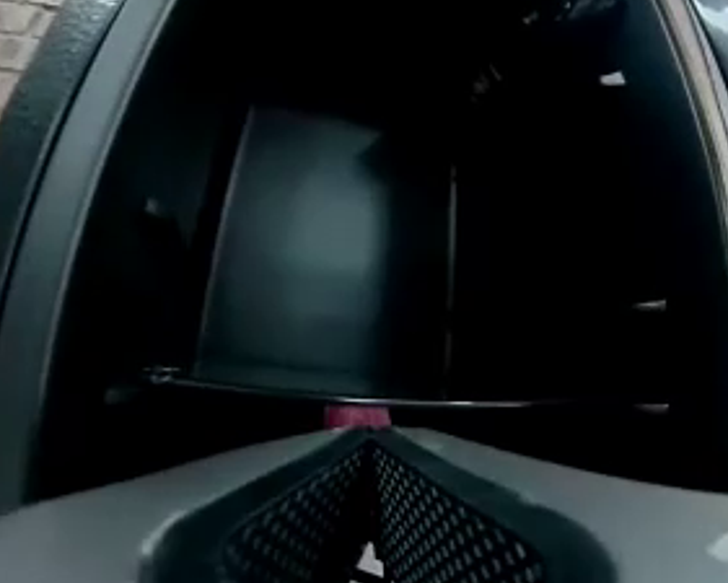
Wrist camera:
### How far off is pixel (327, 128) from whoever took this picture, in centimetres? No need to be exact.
45 cm.

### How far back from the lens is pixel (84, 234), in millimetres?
83 mm.

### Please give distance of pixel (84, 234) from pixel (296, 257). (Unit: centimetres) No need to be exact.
33 cm.

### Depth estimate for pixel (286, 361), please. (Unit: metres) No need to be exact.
0.40 m.

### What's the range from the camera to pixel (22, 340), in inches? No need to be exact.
3 in.

